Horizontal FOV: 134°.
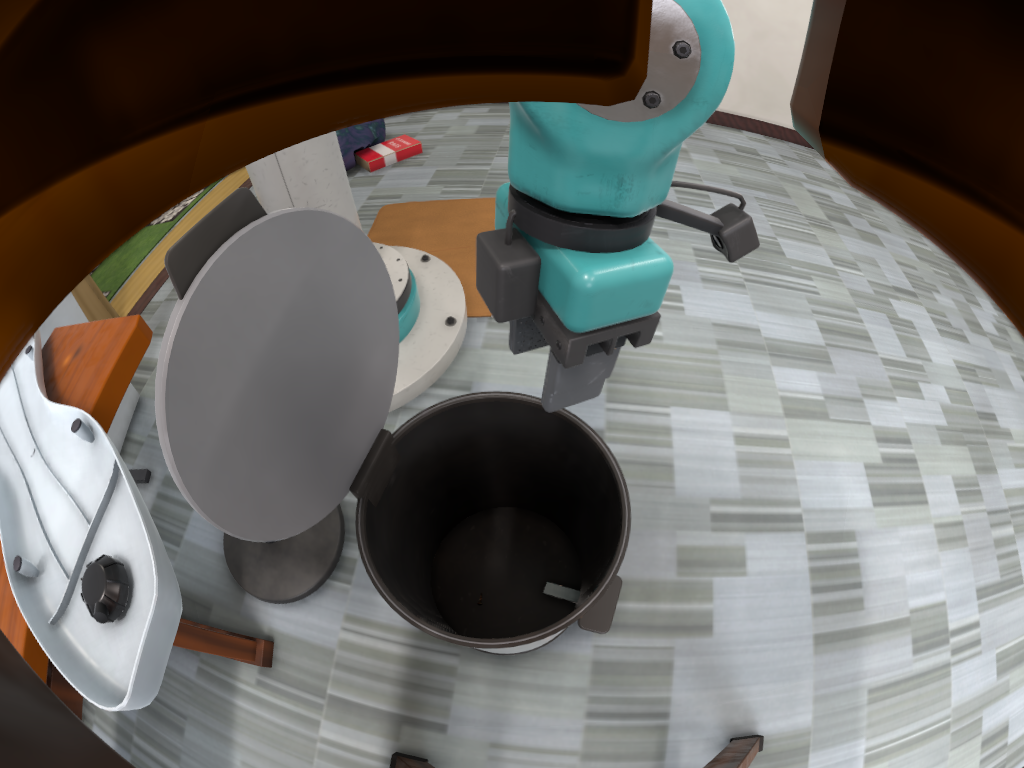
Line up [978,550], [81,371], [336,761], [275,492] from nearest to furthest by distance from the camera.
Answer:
[275,492] < [81,371] < [336,761] < [978,550]

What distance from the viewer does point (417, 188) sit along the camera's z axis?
1.39 meters

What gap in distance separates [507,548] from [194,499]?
0.52 m

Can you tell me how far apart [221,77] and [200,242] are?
0.23 m

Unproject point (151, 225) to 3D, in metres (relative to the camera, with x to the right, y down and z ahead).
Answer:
(-1.716, -0.755, 1.485)

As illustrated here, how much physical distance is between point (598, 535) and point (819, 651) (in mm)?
515

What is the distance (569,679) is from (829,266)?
138.3cm

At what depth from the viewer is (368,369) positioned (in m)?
0.37

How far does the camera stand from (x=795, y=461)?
2.443ft

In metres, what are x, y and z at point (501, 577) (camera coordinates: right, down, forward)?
(-0.016, 0.297, 0.627)

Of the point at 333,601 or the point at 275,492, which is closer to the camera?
the point at 275,492

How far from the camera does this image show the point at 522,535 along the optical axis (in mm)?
668

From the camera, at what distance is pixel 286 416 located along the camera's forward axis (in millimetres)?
277

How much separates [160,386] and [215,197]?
1993 millimetres

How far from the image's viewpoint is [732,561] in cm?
64.2

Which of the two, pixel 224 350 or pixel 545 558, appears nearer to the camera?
pixel 224 350

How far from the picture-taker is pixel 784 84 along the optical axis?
1.57m

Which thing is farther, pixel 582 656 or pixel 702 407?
pixel 702 407

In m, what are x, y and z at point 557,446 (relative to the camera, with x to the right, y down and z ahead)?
(0.051, 0.070, 0.482)

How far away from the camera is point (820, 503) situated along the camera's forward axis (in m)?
0.69

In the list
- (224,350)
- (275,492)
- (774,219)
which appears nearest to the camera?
(224,350)

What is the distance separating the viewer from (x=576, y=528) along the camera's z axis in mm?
596

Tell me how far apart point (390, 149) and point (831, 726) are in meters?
2.13
